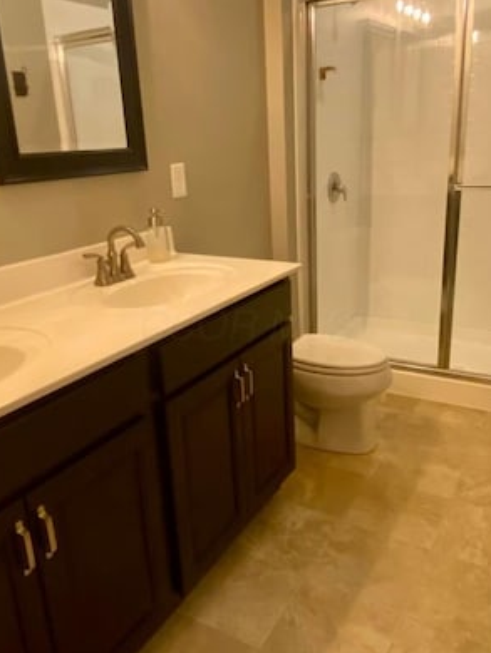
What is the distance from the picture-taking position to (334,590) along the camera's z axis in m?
1.69

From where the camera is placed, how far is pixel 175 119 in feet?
6.52

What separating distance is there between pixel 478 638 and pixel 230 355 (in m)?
0.97

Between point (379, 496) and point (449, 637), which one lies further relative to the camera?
point (379, 496)

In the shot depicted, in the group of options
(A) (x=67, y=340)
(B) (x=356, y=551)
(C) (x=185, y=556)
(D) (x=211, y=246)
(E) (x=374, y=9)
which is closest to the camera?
(A) (x=67, y=340)

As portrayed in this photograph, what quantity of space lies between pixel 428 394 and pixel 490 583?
1214 millimetres

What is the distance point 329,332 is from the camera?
3179 millimetres

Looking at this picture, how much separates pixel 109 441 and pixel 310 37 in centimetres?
211

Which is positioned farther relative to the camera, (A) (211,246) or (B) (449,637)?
(A) (211,246)

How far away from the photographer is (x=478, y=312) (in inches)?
128

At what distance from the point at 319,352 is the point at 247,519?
0.77m

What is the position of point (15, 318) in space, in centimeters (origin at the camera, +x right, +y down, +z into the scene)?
(-57, -2, 145)

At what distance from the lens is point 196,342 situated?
1447 millimetres

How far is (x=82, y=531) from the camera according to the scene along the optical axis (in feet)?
3.87

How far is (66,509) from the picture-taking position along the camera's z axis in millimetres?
1133

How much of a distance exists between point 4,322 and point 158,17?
113 cm

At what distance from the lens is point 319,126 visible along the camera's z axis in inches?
110

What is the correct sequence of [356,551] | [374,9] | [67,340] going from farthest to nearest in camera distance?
1. [374,9]
2. [356,551]
3. [67,340]

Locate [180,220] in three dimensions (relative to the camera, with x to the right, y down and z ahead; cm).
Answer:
(-23, -38, 207)

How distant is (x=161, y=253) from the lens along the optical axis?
1922 mm

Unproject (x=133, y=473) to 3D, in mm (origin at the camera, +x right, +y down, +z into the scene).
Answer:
(-250, 326, 1306)

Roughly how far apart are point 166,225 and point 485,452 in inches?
60.2

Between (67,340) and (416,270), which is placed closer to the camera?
(67,340)
